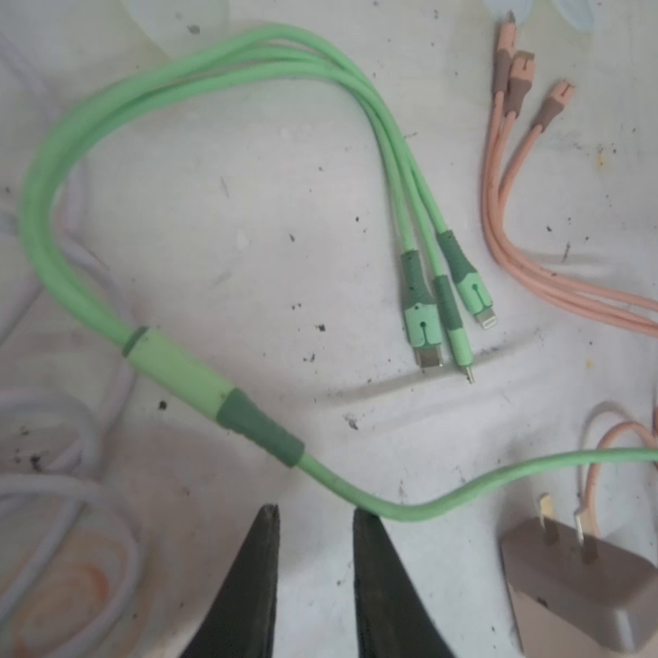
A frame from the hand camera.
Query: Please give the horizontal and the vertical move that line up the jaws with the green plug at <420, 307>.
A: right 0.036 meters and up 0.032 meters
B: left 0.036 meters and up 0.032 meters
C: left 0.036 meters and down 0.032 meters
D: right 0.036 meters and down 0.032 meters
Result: A: right 0.036 meters and up 0.032 meters
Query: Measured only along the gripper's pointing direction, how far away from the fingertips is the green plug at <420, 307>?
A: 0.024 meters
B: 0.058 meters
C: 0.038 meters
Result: B: 0.058 meters
